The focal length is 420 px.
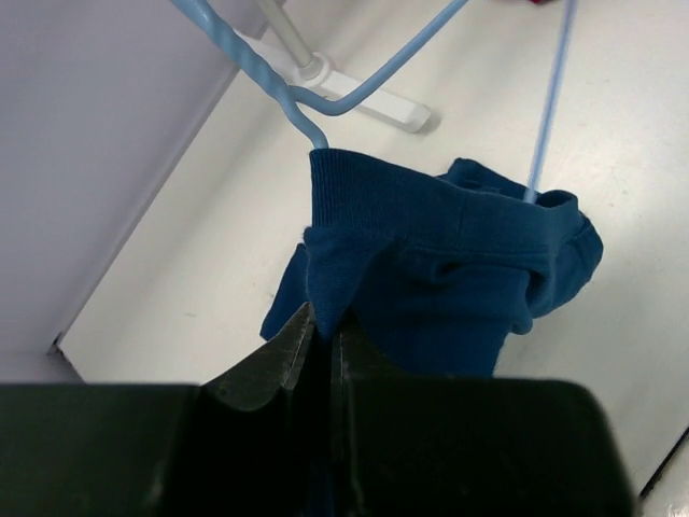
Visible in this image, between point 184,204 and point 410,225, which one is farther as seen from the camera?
point 184,204

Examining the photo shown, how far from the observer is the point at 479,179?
45.9cm

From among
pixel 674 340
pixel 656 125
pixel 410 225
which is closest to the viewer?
pixel 410 225

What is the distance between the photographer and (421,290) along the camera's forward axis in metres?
0.156

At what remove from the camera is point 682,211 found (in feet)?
1.270

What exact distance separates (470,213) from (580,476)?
13.3 centimetres

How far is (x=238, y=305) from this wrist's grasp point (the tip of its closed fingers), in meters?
0.432

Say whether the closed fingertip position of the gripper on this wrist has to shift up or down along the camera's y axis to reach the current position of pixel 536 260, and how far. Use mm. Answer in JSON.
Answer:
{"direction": "up", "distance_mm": 19}

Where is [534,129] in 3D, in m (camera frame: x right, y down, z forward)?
(0.213, -0.148, 0.458)

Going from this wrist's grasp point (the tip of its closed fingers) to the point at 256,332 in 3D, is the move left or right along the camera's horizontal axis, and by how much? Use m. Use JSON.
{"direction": "left", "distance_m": 0.101}

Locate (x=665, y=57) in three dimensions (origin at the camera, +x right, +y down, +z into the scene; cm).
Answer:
(33.0, -21.0, 42.2)

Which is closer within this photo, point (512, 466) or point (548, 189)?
point (512, 466)

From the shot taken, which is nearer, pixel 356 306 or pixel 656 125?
pixel 356 306

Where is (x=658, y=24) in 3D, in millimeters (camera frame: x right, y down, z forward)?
(329, -249, 432)

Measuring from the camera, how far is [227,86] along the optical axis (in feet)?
2.184

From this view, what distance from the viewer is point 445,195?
147mm

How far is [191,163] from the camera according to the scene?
25.89 inches

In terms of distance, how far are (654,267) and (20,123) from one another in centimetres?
71.1

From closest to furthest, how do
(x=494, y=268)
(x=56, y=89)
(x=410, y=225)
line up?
(x=410, y=225) → (x=494, y=268) → (x=56, y=89)

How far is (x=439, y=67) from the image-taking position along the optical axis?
521 millimetres

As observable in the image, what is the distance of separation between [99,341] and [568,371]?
643mm

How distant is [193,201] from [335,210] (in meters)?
0.565

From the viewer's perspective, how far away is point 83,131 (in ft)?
1.847

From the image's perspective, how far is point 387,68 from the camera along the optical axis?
0.537 m

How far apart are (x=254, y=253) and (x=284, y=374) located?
49.7cm

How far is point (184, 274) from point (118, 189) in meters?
0.178

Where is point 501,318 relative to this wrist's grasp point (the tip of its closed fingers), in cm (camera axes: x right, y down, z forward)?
(7.2, 0.5, 2.4)
